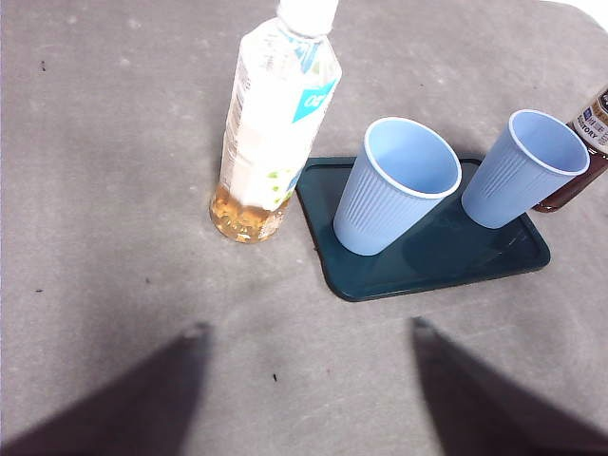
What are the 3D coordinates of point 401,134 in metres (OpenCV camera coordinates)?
(0.076, -0.080, 0.364)

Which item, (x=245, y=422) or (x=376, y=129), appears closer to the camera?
(x=245, y=422)

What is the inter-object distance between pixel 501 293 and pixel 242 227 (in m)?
0.265

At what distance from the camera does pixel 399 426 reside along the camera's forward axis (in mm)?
328

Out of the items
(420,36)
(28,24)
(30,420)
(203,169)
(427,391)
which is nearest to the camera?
(427,391)

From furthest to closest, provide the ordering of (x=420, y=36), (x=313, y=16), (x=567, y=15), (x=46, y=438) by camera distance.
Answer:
(x=567, y=15), (x=420, y=36), (x=313, y=16), (x=46, y=438)

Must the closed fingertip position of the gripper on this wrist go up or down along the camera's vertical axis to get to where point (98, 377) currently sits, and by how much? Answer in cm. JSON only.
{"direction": "down", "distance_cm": 6.9}

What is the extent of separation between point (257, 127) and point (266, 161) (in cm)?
2.8

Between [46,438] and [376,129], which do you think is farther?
[376,129]

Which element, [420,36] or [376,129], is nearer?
[376,129]

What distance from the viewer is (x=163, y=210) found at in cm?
37.3

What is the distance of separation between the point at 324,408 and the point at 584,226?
0.410 m

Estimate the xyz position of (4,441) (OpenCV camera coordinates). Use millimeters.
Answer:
(-183, 127, 254)

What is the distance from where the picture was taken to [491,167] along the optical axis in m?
0.429

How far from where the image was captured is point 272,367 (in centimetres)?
32.5

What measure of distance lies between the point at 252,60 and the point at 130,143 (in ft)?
0.670

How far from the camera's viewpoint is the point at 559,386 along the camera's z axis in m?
0.390

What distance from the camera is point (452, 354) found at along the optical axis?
97 millimetres

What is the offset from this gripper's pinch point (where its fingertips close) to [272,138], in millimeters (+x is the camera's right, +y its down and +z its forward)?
(-26, -87, 151)

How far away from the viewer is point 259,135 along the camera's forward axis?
0.275 metres

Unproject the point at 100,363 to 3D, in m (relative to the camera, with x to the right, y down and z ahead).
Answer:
(-0.143, 0.091, 0.294)

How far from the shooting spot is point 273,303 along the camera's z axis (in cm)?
35.4

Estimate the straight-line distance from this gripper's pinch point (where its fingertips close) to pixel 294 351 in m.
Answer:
0.224

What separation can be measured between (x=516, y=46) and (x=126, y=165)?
68.5cm

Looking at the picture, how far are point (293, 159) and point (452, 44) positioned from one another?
52.1 cm

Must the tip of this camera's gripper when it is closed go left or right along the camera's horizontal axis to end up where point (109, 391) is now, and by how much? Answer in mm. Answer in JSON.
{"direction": "left", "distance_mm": 40}

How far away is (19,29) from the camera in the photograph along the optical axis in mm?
439
